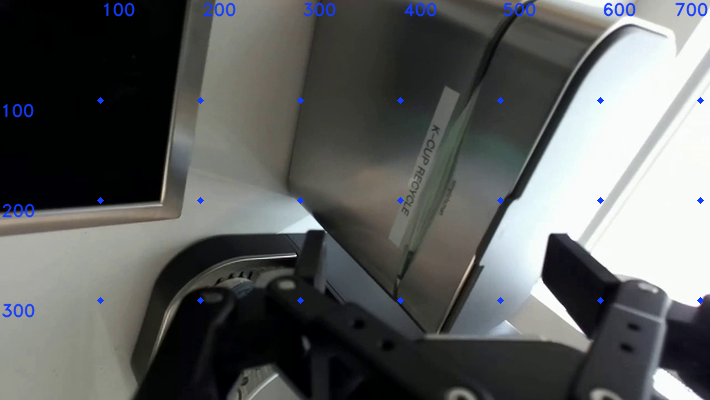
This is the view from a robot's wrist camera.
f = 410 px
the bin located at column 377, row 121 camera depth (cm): 29.9
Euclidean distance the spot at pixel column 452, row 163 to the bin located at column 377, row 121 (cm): 7.6
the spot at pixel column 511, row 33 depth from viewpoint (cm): 21.2
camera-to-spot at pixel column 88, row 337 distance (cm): 37.7
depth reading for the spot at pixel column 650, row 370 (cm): 7.8
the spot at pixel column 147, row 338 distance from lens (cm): 38.6
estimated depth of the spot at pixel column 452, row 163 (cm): 24.8
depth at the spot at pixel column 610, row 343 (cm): 8.6
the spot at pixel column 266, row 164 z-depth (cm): 39.8
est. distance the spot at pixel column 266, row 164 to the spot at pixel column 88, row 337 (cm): 22.8
